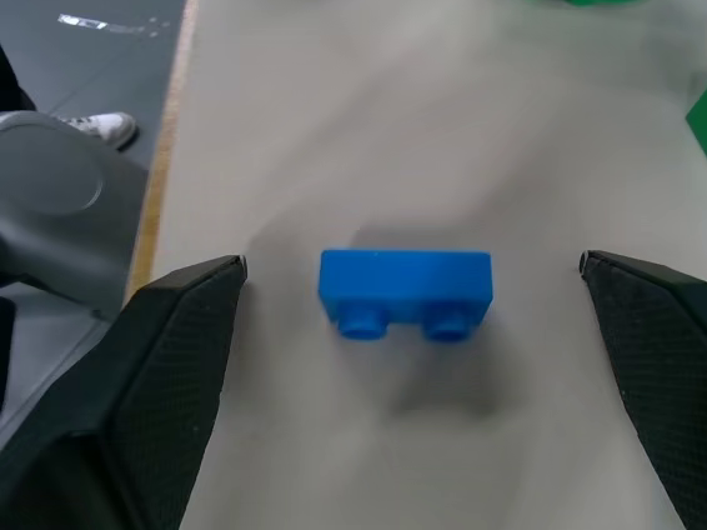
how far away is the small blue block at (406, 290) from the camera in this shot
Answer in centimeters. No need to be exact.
9cm
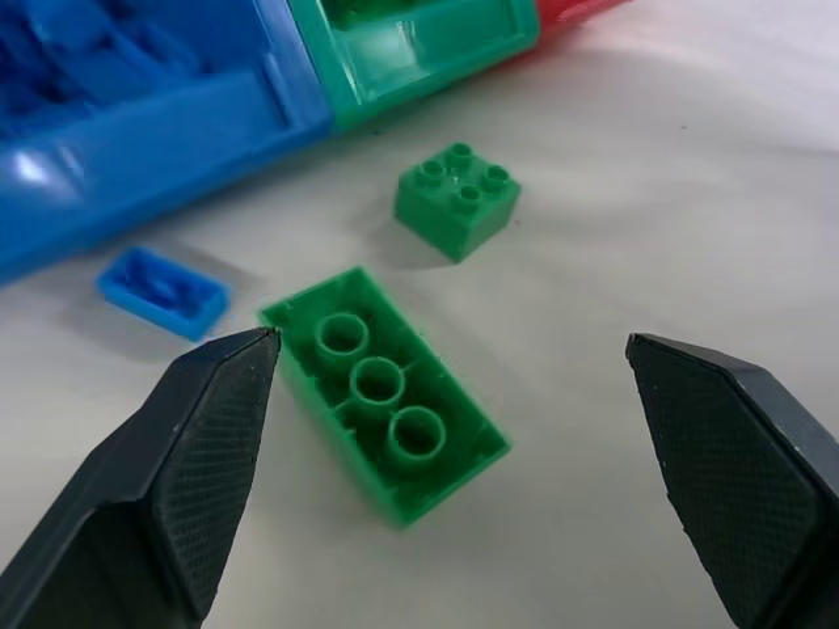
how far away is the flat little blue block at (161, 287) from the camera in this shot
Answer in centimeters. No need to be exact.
15cm
